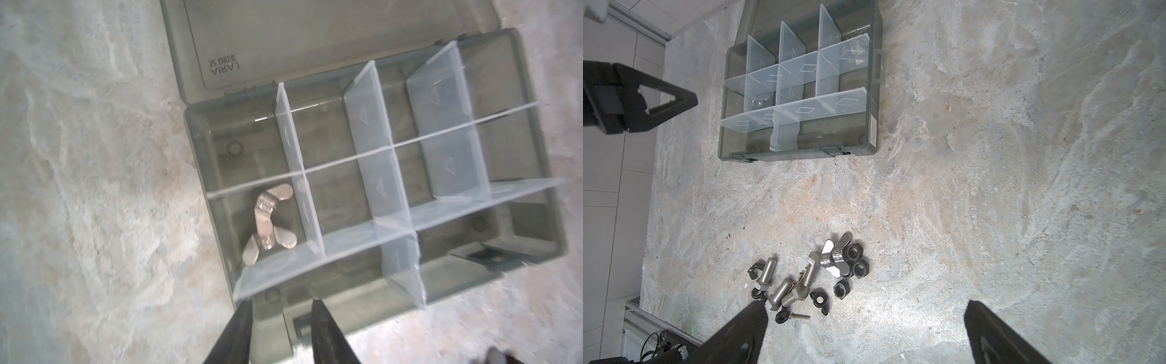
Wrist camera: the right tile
gap between jaw tips and the screws @ (x=785, y=289)? Give it in mm. Return JSON. Answer: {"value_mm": 291}
The black six-sided nuts @ (x=855, y=261) on the left side of the tool? Return JSON. Answer: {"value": true}
Tell me how far into the scene the black six-sided nuts @ (x=855, y=261) sits, measured from the camera. Give it in mm. Return JSON. Answer: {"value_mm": 293}
